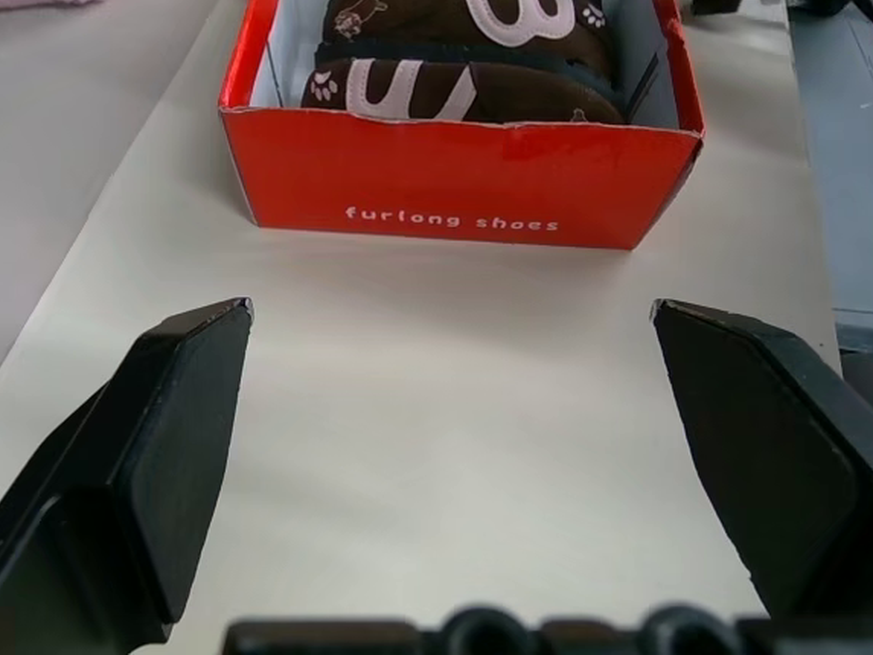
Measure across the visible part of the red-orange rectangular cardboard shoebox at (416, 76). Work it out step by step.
True size ≈ 20.2 cm
Edge pixels: (227, 68), (694, 90)
Apparent size = √((694 − 227)² + (90 − 68)²) = 468 px
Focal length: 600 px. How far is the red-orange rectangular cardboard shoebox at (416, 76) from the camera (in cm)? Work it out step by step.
Distance from the camera = focal length × true size / apparent size = 600 × 20.2 / 468 = 25.9 cm
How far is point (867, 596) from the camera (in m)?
0.061
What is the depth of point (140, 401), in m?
0.067
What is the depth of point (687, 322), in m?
0.093
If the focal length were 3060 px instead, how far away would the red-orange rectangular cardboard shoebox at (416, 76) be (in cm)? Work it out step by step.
Distance from the camera = focal length × true size / apparent size = 3060 × 20.2 / 468 = 132.1 cm
